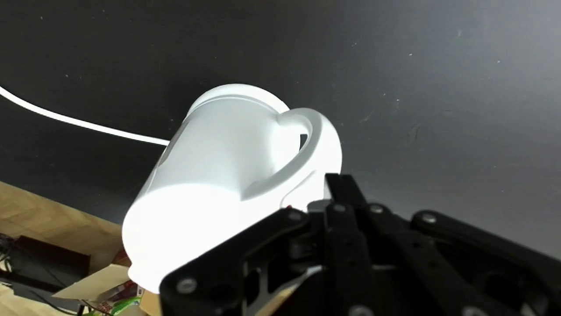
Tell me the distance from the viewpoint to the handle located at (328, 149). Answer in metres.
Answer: ~0.228 m.
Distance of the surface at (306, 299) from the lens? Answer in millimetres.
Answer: ~84 mm.
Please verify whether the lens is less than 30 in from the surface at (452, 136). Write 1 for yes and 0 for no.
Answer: 1
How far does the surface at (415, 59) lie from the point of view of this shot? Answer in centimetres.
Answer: ~32.1 cm.
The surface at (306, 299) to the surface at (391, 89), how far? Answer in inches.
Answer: ~11.8 in.
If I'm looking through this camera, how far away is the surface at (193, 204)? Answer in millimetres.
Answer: ~214 mm.
